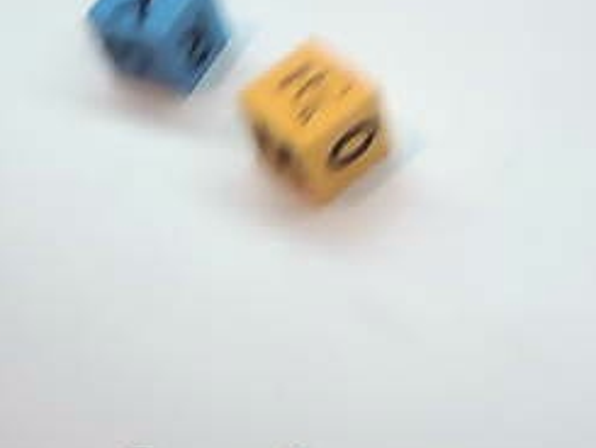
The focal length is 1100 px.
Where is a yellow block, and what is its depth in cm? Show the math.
Pixel: (312, 108)
Edges: (275, 66), (358, 174)
Span in pixels = √((358 − 275)² + (174 − 66)²) = 136 px
Actual span ≈ 6.6 cm
Distance from the camera = focal length × actual span ÷ span in pixels = 1100 × 6.6 ÷ 136 = 53.4 cm
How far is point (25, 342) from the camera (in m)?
0.52
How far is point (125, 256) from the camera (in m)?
0.54
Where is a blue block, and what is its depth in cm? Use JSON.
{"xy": [159, 28], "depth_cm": 56.7}
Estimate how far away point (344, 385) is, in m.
0.47
